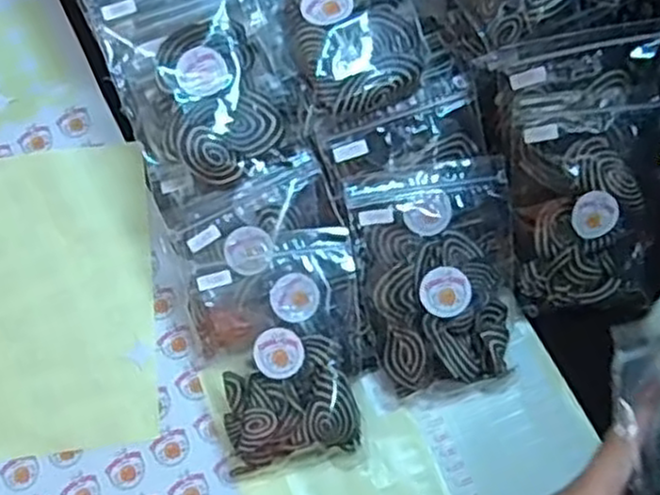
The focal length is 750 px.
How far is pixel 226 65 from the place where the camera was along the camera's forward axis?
0.434 meters

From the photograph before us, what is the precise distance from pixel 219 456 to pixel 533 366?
0.202 m

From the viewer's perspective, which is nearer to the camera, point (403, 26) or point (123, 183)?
point (403, 26)

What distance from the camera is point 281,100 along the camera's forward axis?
445 mm

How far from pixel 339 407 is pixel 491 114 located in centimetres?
19.8

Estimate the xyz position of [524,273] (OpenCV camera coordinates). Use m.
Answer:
(0.121, 0.016, 0.471)

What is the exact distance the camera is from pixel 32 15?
57.9 centimetres

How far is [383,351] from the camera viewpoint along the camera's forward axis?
45.7cm

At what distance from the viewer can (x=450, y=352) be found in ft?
1.482

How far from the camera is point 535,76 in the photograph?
42.3cm

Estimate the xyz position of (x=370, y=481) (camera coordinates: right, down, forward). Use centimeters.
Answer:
(2.4, 14.1, 45.2)

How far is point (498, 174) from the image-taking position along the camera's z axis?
1.491 ft

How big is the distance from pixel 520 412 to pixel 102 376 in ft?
0.866

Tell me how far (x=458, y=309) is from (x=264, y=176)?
14.0cm

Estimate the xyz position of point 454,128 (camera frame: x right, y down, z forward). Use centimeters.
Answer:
(7.5, -7.2, 45.6)

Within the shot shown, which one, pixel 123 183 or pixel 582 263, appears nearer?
pixel 582 263

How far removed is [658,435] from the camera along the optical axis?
30.9 centimetres

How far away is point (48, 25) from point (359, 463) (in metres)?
0.401

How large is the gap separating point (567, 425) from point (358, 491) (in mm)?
133

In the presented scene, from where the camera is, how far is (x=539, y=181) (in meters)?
0.464
